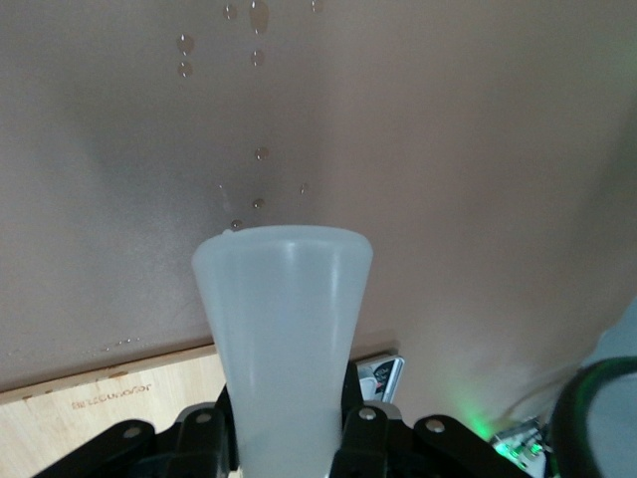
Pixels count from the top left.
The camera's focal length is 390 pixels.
Prompt: Say the depth of the translucent bottle at (283, 319). Roughly is fine. Tell me briefly.
Response: 12 centimeters, roughly.

Prompt: Of point (286, 313) and point (546, 55), which has the smaller depth? Tell me briefly.
Response: Point (286, 313), I think.

Prompt: What's the z-distance of point (427, 159) from the camera? Roughly is fine. Answer in a sentence.
Response: It's roughly 38 centimeters from the lens.

Prompt: What is the depth value of point (194, 321)? Roughly is fine. Tell me briefly.
Response: 39 centimeters or so.

Prompt: please estimate depth for point (146, 247)
Roughly is fine. Answer in a sentence.
Response: Its depth is about 32 centimeters.

Prompt: Point (67, 280) — depth? Roughly is fine. Answer in a sentence.
Response: The camera is 31 centimeters from point (67, 280).

